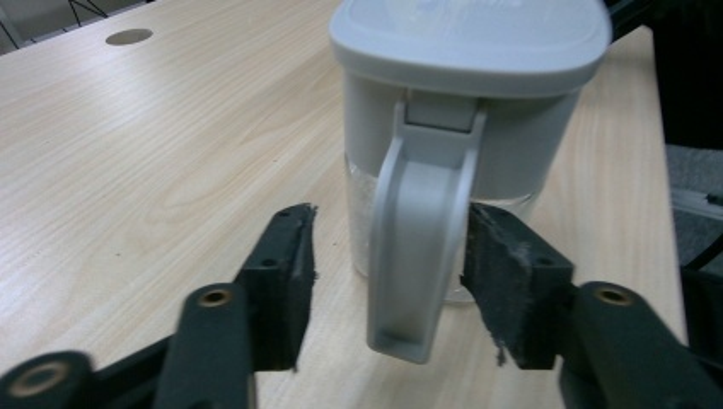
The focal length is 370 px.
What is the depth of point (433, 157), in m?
0.10
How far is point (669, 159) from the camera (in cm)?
131.8
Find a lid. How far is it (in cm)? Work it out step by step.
Location: (514, 48)
Endpoints: (335, 48), (606, 48)
Span in pixels = 606 − 335 = 271 px
Real span ≈ 6.2 cm
Depth = focal length × real span ÷ span in pixels = 370 × 6.2 ÷ 271 = 8.5 cm
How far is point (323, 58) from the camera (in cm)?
35.5
